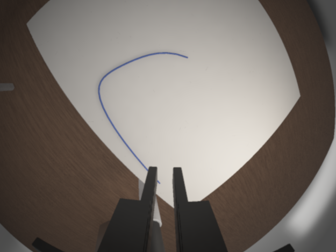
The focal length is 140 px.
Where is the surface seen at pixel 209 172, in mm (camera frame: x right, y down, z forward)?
(158, 174, 490)

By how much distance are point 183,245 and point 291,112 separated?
2.204m

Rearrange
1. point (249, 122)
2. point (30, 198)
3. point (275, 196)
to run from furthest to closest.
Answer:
point (275, 196), point (30, 198), point (249, 122)

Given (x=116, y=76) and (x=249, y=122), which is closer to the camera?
(x=116, y=76)

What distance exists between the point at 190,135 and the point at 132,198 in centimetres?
108.8

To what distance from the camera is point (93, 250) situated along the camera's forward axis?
51.62 inches

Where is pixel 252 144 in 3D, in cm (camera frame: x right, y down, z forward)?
(35.3, 7.8, 50.8)

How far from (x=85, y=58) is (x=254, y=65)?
1.902ft

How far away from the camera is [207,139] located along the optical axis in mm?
455

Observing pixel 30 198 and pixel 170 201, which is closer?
pixel 170 201

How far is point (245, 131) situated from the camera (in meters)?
0.483

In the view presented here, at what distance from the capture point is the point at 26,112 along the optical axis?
807 millimetres

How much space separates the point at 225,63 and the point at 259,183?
1874 millimetres

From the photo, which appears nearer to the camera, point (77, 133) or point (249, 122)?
point (249, 122)

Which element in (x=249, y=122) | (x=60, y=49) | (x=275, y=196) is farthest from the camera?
(x=275, y=196)

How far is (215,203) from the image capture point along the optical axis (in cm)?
143.1

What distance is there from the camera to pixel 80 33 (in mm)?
299

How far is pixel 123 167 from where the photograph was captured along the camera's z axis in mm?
1107

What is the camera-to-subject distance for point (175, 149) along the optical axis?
0.441 metres

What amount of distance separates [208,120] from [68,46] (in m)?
0.512

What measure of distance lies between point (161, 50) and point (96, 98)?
23.1 cm

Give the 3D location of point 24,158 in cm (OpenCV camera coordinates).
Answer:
(-150.1, 34.3, 87.7)

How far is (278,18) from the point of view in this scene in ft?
3.497
